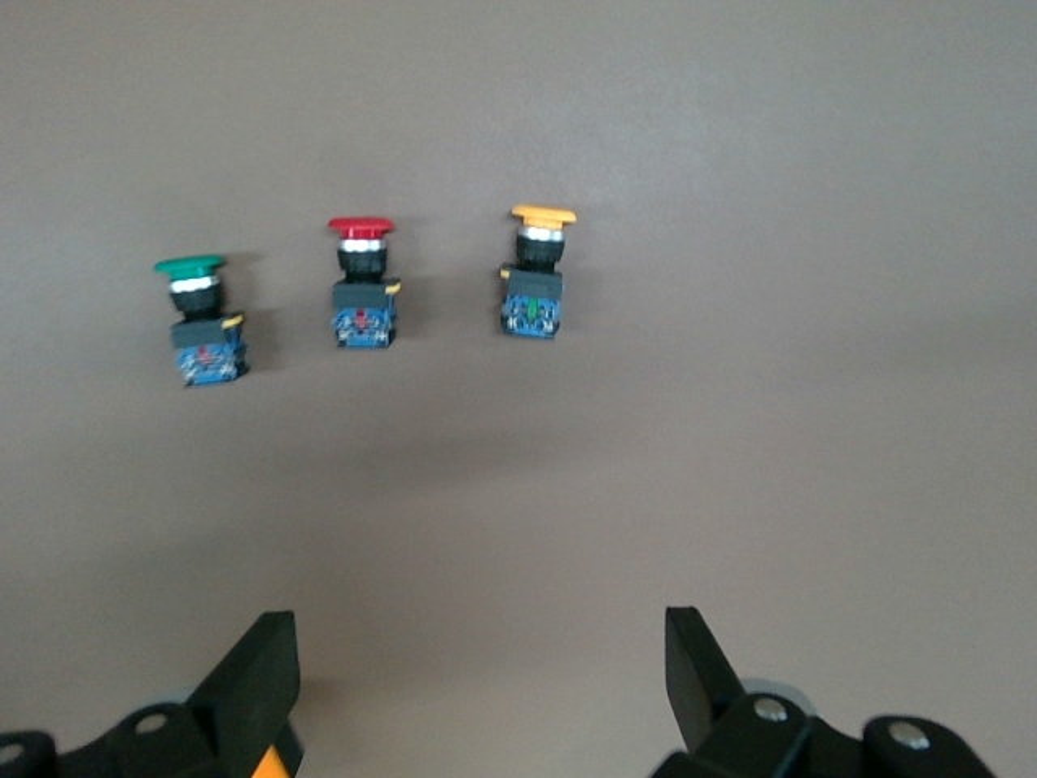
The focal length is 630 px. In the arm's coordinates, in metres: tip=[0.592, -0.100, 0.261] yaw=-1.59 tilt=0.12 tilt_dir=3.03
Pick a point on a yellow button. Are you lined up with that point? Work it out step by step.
Yellow button: at (537, 274)
Where the gripper would land: (506, 387)
Error right in the picture ≈ 0.021 m
Error up in the picture ≈ 0.076 m
Picture right, in the arm's axes = (cos(yaw), sin(yaw)) = (cos(-1.59), sin(-1.59)) = (-0.019, -1.000)
Picture up, in the arm's axes = (-sin(yaw), cos(yaw)) = (1.000, -0.019)
Move = error right × picture right + error up × picture up = 0.021 × (-0.019, -1.000) + 0.076 × (1.000, -0.019) = (0.076, -0.022) m
Target = tip + move = (0.592, -0.100) + (0.076, -0.022) = (0.668, -0.122) m
Distance to move = √(0.076² + (-0.022)²) = 0.079 m
Lined up (within 0.02 m)? 0.079 ≥ 0.02, so no
